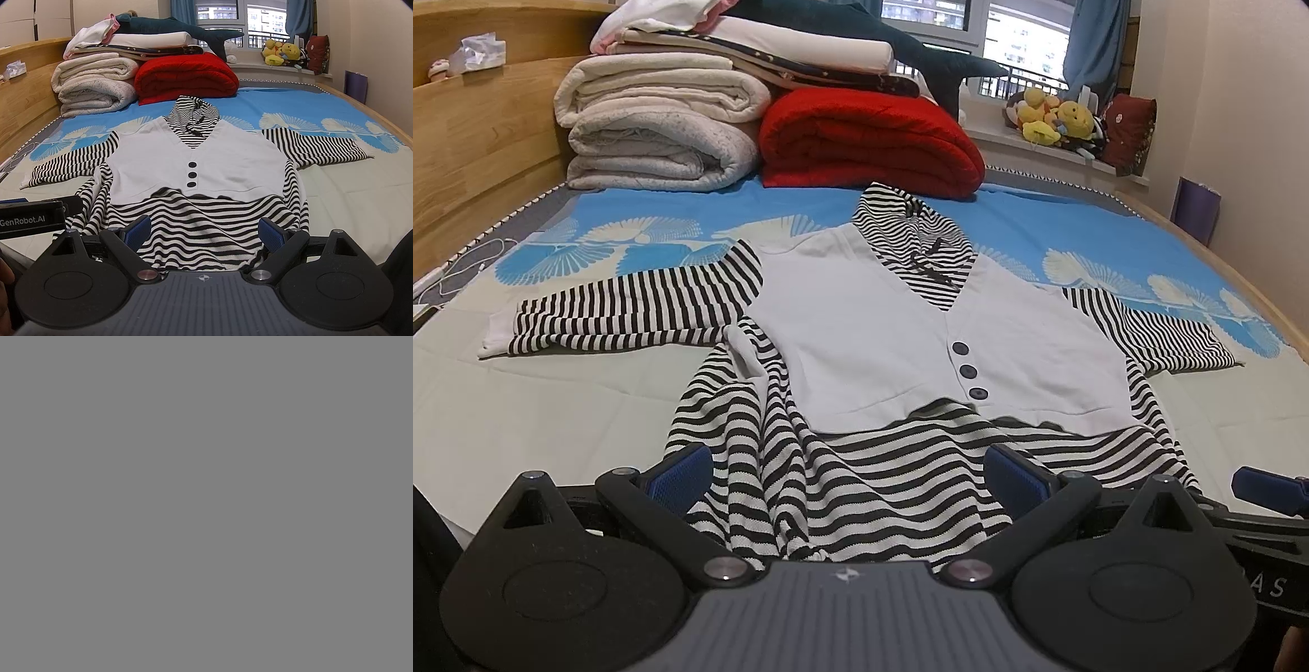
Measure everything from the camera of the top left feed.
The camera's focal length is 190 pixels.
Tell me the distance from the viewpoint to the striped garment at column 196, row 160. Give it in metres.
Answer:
0.50 metres
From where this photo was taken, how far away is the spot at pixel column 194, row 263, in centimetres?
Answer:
26 centimetres
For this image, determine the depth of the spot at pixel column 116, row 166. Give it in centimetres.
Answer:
49 centimetres
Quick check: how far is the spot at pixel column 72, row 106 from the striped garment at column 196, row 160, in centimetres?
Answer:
102 centimetres
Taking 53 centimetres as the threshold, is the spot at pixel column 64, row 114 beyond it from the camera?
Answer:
yep
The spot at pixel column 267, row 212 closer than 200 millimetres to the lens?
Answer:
nope
